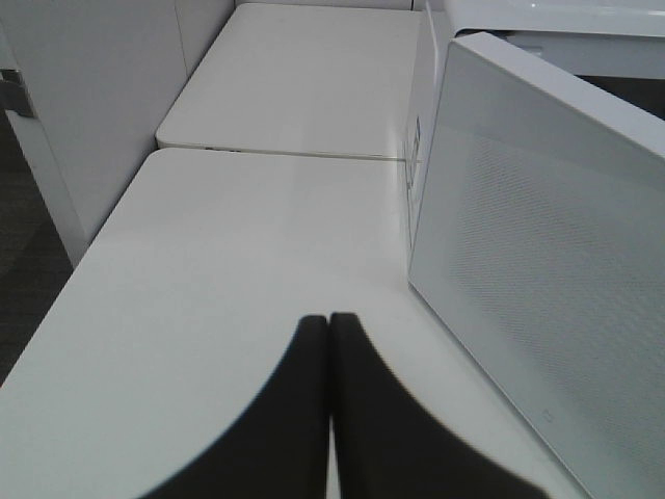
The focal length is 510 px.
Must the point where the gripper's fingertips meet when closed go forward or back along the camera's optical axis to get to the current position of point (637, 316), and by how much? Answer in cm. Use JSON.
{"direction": "forward", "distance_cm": 15.8}

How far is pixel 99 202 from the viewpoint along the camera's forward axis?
1.899 feet

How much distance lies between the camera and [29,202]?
1624mm

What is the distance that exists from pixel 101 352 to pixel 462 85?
36.0 cm

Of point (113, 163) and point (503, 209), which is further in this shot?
point (113, 163)

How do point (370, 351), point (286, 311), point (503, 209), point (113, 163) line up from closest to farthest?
point (370, 351)
point (503, 209)
point (286, 311)
point (113, 163)

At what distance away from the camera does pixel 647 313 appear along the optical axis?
27.2 centimetres

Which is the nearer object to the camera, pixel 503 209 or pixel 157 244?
pixel 503 209

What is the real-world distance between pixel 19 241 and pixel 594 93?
1585 mm

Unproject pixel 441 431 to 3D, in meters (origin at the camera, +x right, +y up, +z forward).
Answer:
(0.016, -0.029, 0.073)

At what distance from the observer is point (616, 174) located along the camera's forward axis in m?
0.269

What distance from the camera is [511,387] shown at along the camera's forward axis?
1.315 ft

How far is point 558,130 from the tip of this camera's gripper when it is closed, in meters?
0.233

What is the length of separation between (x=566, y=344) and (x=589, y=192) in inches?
4.12

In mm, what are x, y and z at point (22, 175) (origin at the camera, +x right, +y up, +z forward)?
(-1035, 174, 1740)

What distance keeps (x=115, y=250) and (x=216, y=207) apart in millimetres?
118

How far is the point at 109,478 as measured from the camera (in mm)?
354

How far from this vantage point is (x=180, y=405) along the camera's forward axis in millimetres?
397

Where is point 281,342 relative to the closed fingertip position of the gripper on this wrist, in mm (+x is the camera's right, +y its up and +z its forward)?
(-43, -69, 325)

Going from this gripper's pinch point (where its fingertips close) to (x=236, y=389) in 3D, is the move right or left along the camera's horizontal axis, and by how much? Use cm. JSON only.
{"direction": "left", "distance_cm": 7.5}

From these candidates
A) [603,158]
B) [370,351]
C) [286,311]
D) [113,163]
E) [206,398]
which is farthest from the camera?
[113,163]

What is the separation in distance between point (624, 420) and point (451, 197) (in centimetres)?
18.7

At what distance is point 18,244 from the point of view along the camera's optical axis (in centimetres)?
147.4

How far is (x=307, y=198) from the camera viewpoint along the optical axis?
61.1cm

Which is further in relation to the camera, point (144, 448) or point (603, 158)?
point (144, 448)

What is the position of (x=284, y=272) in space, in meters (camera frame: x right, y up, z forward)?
(-0.046, -0.046, 0.513)

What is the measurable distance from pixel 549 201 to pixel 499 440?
18.4 centimetres
